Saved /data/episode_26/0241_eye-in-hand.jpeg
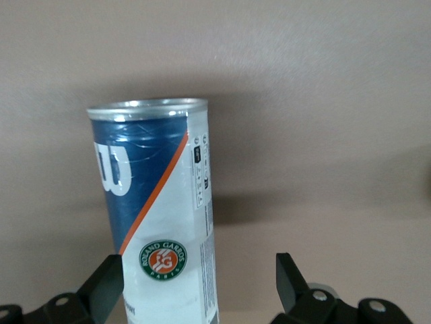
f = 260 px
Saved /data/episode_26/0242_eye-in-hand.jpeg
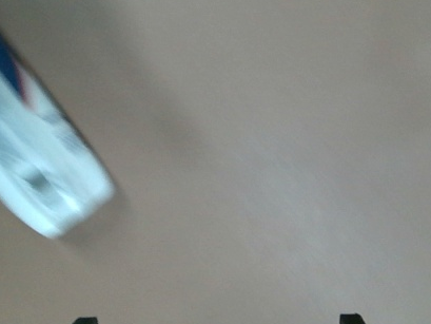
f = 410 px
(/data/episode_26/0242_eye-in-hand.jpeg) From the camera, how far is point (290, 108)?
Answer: 37.4 centimetres.
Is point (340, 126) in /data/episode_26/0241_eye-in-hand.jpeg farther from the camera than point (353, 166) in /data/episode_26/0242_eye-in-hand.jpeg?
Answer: No.
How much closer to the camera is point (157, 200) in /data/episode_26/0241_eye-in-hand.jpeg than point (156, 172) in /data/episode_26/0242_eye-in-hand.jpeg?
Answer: 22.1 centimetres.
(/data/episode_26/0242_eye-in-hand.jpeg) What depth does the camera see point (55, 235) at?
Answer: 37.9 centimetres.
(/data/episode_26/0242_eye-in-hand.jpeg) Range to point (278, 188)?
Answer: 38.6 centimetres.
